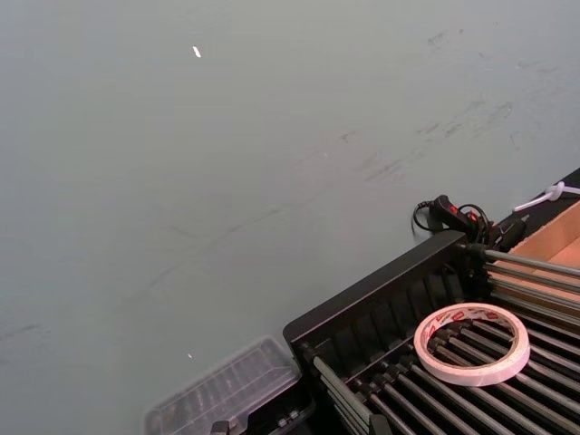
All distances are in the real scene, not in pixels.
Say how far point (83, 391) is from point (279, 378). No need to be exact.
224 mm.

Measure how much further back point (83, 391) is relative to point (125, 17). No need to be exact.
77 mm.

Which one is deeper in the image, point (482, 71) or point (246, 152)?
Point (482, 71).

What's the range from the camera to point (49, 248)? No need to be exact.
358 mm.

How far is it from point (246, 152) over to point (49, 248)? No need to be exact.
223 mm.

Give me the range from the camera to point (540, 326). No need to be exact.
347 mm.

